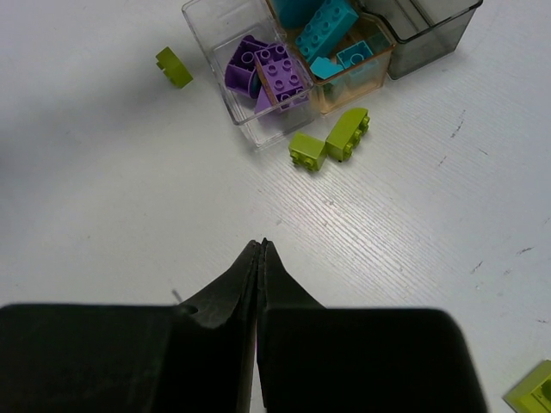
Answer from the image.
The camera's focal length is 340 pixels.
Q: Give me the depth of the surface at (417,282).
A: 306 mm.
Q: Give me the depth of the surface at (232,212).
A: 355 mm.
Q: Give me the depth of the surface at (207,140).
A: 382 mm.
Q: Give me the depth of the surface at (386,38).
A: 302 mm.
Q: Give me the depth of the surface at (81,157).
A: 410 mm.
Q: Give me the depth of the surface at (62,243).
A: 386 mm.
